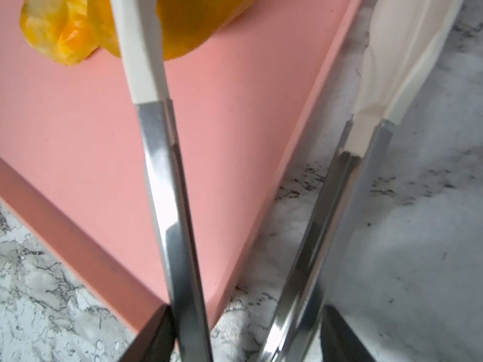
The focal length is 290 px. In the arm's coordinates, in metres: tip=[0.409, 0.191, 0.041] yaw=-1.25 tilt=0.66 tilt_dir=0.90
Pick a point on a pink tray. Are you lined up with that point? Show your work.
Pink tray: pixel (38, 124)
Where the gripper would land if lowered vertically: (272, 293)
Gap right in the picture ≈ -0.148 m
Gap up in the picture ≈ 0.077 m
Picture right, in the arm's axes = (cos(yaw), sin(yaw)) = (cos(-1.25), sin(-1.25)) = (0.315, -0.949)
Picture up, in the arm's axes = (-sin(yaw), cos(yaw)) = (0.949, 0.315)
Move = gap right · picture right + gap up · picture up = -0.148 · (0.315, -0.949) + 0.077 · (0.949, 0.315) = (0.026, 0.165) m
Goal = tip + move = (0.409, 0.191) + (0.026, 0.165) = (0.435, 0.356) m
Distance to move = √(0.026² + 0.165²) = 0.167 m
Lined up (within 0.02 m)? 0.167 ≥ 0.02, so no
